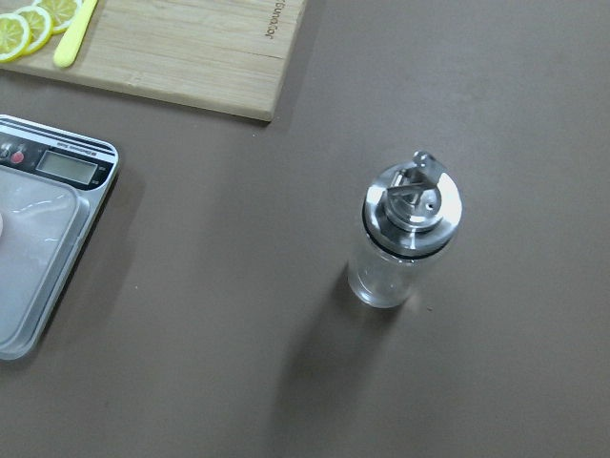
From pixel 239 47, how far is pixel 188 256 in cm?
21.8

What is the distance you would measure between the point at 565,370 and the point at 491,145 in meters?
0.209

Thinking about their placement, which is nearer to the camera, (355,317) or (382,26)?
(355,317)

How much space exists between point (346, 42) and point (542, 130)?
8.50 inches

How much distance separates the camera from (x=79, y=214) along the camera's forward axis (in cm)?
37.9

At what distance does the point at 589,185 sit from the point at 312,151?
0.260 metres

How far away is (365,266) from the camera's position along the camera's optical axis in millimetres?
309

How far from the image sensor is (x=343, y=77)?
0.452 meters

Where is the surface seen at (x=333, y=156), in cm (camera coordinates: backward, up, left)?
(-42.5, 6.8, -2.6)

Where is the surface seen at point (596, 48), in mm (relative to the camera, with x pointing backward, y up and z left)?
(-454, 186, -300)

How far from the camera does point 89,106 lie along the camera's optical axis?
0.452 m

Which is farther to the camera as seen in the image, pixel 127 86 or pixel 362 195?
pixel 127 86

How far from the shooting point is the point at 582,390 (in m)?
0.354

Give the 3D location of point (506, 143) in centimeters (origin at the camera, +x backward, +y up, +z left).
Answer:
(-42.4, 8.1, -19.3)

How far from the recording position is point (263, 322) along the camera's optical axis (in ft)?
1.243

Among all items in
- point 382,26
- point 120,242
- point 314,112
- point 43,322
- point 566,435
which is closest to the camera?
point 566,435

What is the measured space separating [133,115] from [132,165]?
0.056 meters

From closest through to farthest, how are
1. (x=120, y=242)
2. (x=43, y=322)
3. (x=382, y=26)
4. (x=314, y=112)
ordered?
(x=43, y=322) < (x=120, y=242) < (x=314, y=112) < (x=382, y=26)

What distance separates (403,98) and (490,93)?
0.087 m

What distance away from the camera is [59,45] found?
44.7 cm

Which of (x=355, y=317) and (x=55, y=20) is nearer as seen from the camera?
(x=355, y=317)

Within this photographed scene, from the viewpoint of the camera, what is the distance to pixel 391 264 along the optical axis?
0.853 feet

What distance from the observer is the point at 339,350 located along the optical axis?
1.212 ft
